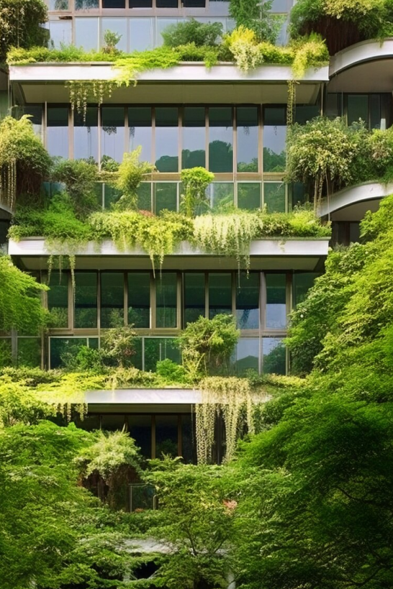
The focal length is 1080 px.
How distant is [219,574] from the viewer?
17.8m

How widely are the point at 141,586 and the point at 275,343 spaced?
9.93m

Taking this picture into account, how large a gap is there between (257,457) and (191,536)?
241cm

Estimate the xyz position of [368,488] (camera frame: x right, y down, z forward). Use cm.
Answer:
(232, 262, 1461)

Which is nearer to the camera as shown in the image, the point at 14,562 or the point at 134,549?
the point at 14,562

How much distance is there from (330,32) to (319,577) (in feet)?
59.8

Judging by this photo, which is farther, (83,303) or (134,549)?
(83,303)

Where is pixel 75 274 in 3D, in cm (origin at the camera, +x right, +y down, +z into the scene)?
(-327, -54, 2897)

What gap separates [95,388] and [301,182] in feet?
26.3

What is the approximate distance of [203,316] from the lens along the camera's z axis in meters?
28.5

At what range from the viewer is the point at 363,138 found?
93.3 feet

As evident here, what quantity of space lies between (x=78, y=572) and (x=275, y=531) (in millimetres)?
4402

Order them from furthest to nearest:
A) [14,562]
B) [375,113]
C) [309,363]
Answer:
1. [375,113]
2. [309,363]
3. [14,562]

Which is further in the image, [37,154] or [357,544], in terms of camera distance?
[37,154]

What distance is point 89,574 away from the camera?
19.0m

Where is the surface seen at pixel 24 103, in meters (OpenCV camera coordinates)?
(-4.85, -5.39, 30.10)

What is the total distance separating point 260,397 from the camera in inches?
1028

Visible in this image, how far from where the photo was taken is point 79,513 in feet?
65.0

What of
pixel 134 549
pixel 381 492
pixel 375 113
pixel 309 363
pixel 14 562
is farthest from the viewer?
pixel 375 113

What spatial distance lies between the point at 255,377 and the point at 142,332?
3.65m

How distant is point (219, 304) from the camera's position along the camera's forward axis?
95.2ft

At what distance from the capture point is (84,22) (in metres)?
30.3

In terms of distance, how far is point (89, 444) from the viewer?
2183 cm
